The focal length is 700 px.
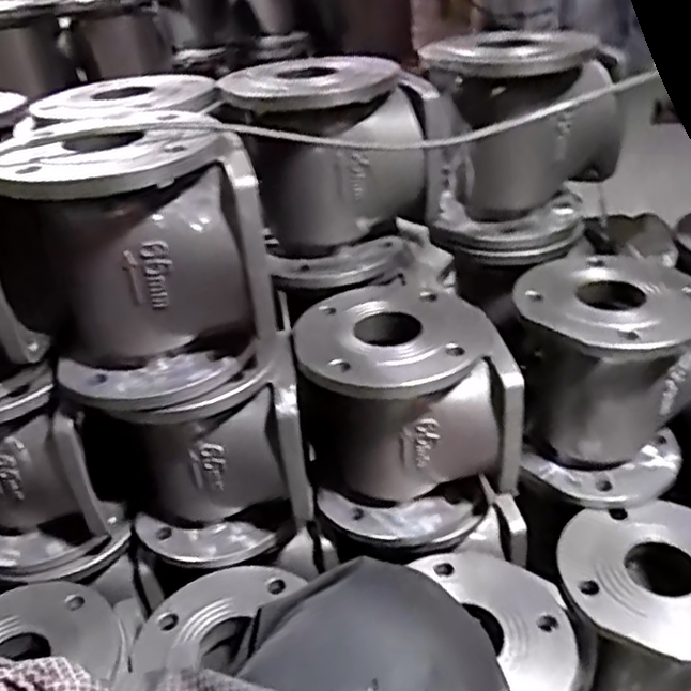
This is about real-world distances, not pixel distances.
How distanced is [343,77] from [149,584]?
53.8 cm

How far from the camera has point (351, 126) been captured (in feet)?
2.168

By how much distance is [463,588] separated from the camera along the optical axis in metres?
0.636

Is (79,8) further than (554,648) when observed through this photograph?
Yes

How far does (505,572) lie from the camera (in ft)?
2.145

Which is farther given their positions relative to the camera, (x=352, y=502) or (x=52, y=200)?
(x=352, y=502)

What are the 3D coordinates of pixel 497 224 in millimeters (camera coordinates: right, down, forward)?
(168, -133, 771)

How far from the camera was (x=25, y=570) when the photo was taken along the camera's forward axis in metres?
0.683

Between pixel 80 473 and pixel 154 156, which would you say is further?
pixel 80 473

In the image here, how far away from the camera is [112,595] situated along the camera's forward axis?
677mm

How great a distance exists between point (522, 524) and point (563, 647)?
6.34 inches

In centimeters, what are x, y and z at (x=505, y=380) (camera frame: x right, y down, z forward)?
(13.8, 3.0, 60.2)

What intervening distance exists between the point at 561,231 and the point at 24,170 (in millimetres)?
538

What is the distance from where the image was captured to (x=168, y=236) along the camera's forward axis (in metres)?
0.524

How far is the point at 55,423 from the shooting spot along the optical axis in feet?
1.972

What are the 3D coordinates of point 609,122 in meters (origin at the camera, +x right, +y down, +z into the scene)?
(0.282, -0.239, 0.754)

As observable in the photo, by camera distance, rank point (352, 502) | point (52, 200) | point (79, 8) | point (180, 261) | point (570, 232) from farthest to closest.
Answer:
point (79, 8), point (570, 232), point (352, 502), point (180, 261), point (52, 200)

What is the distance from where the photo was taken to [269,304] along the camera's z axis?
0.574 metres

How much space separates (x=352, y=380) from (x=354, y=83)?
0.280 metres

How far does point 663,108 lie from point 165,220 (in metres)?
2.170

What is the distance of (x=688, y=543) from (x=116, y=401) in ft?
1.767

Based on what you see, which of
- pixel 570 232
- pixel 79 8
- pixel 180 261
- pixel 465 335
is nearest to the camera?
pixel 180 261

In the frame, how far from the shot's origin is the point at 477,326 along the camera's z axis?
0.637m
